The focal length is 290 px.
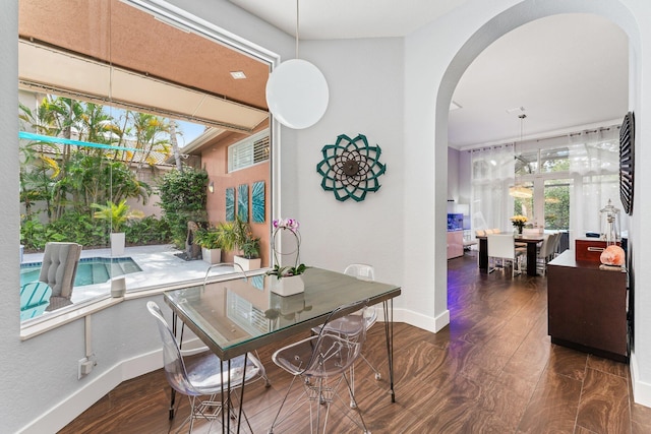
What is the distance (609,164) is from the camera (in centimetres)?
599

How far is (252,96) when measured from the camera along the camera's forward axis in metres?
2.99

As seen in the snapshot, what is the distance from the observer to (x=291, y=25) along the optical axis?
290cm

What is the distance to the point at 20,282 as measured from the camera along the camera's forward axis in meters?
1.49

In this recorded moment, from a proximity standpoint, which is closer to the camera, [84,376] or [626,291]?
[84,376]

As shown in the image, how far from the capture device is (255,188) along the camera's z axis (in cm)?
301

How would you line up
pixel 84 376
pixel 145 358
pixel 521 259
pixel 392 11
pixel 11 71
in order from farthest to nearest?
pixel 521 259 > pixel 392 11 > pixel 145 358 > pixel 84 376 > pixel 11 71

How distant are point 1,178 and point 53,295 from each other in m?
0.75

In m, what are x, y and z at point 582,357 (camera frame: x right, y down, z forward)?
(2.13, 1.16, 2.44)

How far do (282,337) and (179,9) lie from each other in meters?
2.55

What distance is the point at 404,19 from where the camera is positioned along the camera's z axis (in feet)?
9.46

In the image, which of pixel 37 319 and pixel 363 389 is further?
pixel 363 389

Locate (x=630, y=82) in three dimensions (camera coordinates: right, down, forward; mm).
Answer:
(2500, -1102, 2412)

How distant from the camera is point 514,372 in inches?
86.8

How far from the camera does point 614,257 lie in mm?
2404

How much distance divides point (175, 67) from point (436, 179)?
264 centimetres

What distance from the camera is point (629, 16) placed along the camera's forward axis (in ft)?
6.42

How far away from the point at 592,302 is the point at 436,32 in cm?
279

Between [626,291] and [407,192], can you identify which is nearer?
[626,291]

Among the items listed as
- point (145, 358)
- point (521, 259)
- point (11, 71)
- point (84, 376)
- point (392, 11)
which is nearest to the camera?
point (11, 71)

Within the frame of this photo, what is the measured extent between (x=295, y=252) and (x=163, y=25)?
229 cm

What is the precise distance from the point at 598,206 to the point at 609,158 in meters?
1.01

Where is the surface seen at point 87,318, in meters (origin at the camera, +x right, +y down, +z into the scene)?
(-1.48, 0.64, 1.83)
